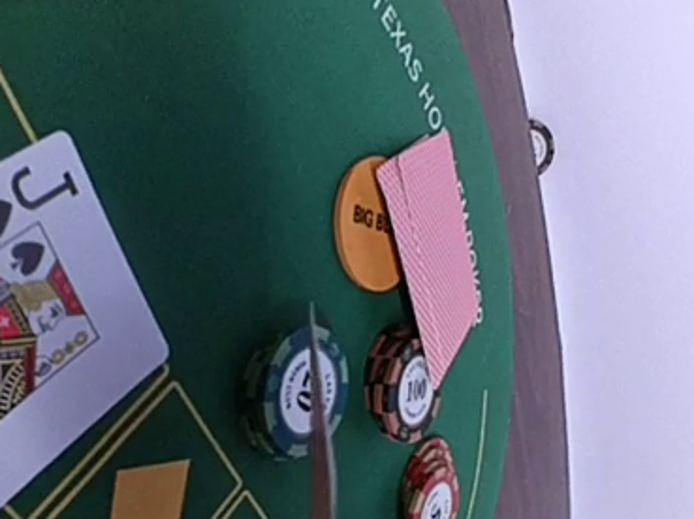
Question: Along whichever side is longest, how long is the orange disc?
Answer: 44 millimeters

